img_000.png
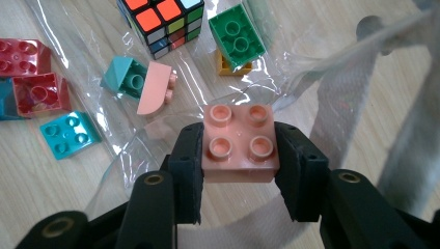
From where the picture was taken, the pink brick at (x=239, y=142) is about 3.8 inches away.
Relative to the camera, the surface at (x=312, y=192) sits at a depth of 2.9 inches.
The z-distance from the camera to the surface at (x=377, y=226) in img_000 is 1.9 inches.
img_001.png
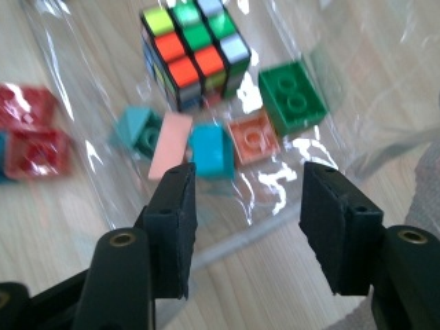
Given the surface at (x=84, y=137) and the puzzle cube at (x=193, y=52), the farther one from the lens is the surface at (x=84, y=137).
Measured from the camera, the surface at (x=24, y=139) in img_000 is 7.8 inches away.
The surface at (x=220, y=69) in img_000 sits 8.7 inches from the camera.
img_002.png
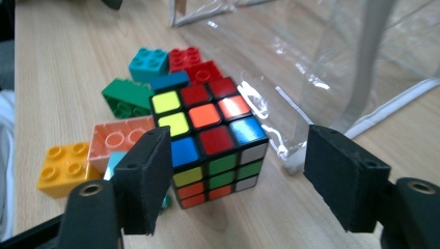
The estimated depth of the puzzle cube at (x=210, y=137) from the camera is 4.8 inches.
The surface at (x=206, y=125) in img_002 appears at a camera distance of 5.0 inches.
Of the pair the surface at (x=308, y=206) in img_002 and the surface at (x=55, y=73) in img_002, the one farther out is the surface at (x=55, y=73) in img_002.
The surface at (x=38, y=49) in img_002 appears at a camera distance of 10.6 inches.
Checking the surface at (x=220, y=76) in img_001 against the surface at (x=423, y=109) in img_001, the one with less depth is the surface at (x=220, y=76) in img_001.
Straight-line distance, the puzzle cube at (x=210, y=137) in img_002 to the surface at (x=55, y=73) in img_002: 8.6 inches.
